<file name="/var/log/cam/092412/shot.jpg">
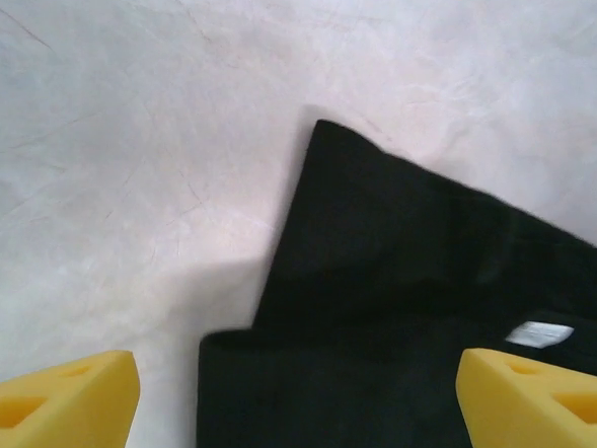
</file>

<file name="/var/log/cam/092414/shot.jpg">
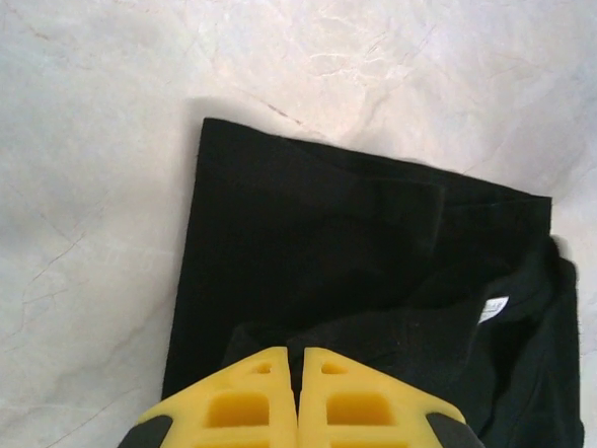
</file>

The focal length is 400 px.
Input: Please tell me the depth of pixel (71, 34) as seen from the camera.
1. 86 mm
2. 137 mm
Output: 2
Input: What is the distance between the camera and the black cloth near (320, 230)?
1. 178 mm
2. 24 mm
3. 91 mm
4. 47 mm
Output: 1
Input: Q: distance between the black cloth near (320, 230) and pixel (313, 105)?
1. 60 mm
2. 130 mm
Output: 1
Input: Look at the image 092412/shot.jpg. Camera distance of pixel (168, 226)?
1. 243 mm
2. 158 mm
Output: 2
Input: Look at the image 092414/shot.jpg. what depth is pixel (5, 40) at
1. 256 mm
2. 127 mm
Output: 2
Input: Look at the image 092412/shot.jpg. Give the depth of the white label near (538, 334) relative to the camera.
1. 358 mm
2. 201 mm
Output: 2
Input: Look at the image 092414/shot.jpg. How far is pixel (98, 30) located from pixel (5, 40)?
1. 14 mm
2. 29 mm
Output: 2
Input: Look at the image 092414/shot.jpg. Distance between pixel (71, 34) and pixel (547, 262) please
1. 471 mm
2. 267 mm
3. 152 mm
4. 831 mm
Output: 2
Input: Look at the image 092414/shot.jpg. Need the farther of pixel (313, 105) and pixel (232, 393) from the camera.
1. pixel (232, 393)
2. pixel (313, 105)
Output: 2
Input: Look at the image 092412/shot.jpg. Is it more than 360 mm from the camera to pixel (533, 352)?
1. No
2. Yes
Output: 1
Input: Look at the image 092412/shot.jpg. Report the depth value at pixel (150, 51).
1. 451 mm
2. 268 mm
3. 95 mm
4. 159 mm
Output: 4
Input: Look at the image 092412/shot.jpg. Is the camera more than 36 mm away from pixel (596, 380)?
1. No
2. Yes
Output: 2
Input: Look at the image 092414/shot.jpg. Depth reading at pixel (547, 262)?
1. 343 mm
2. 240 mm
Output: 2
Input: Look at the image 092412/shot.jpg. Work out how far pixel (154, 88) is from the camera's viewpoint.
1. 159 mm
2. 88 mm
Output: 1
